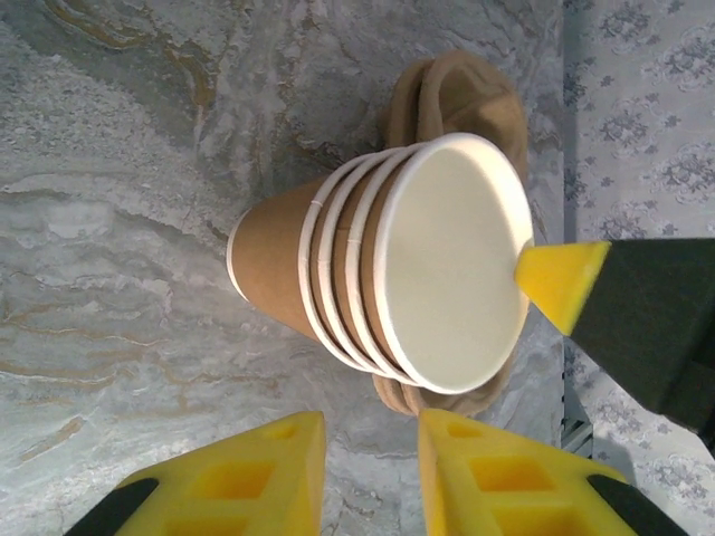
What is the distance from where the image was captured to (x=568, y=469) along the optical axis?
0.210 feet

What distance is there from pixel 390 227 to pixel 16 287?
154 mm

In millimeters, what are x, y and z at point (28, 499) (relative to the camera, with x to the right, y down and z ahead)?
(-137, 94, 177)

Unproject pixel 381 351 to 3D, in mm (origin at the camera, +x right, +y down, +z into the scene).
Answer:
(6, 25, 131)

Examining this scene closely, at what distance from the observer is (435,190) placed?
0.457ft

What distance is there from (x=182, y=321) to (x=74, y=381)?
0.051 m

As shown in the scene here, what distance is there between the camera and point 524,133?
291 millimetres

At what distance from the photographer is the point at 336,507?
0.286 m

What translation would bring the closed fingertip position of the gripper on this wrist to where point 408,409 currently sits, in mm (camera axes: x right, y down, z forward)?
(25, 46, 158)

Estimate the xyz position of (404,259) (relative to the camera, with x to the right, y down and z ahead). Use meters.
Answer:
(0.012, -0.003, 0.128)

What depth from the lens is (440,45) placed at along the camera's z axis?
32.7 cm

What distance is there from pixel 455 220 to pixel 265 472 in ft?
0.346

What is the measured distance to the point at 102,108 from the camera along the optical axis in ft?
0.611

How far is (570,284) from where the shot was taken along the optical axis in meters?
0.151

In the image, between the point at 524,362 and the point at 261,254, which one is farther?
the point at 524,362

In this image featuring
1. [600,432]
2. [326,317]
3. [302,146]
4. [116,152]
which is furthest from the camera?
[600,432]

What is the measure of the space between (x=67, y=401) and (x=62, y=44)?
148 mm

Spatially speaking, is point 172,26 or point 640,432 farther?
point 640,432

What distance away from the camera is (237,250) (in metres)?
0.210

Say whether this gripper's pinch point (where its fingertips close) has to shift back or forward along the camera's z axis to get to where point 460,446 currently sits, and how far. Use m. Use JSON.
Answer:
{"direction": "back", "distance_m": 0.021}

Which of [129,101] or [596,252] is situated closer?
[596,252]

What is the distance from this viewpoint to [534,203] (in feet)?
1.418

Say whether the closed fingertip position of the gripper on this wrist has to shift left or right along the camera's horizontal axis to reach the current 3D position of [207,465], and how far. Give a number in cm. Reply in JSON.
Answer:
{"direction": "left", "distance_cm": 2.6}

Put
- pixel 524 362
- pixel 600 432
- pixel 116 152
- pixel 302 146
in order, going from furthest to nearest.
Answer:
pixel 600 432
pixel 524 362
pixel 302 146
pixel 116 152

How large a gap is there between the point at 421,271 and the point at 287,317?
67 mm

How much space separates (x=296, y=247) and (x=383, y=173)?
4.0cm

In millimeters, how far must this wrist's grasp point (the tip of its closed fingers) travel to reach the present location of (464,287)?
76
